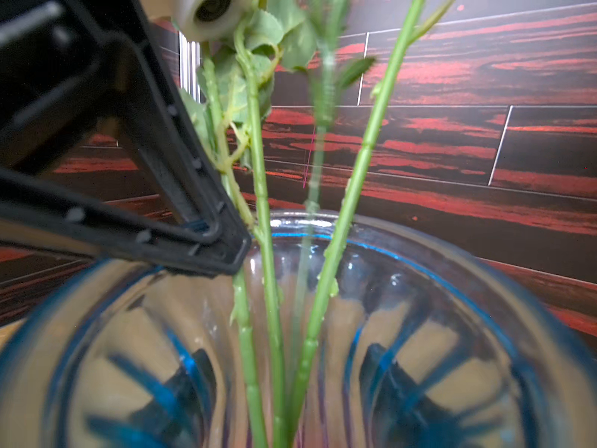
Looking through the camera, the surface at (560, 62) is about 14 in away.
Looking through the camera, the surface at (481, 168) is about 17 in away.
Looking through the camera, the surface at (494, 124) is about 16 in away.
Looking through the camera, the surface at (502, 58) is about 15 in away.
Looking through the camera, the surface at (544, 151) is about 15 in away.
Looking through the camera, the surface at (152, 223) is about 3 in away.
